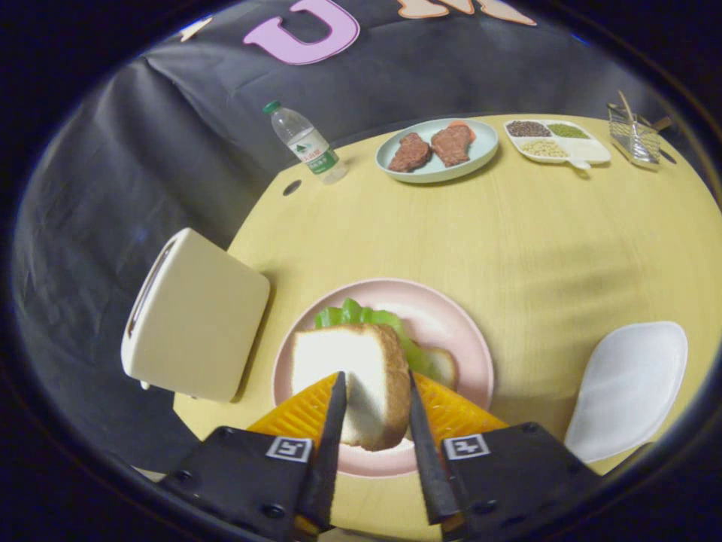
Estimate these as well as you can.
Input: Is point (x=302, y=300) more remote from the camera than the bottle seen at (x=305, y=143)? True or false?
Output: false
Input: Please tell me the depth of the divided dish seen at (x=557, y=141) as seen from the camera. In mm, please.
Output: 226
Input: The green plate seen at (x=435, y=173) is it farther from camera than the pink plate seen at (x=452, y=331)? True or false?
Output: true
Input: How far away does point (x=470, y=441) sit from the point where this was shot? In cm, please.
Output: 5.8
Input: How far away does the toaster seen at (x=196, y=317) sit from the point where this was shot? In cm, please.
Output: 23.9
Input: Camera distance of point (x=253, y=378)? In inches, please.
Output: 10.5
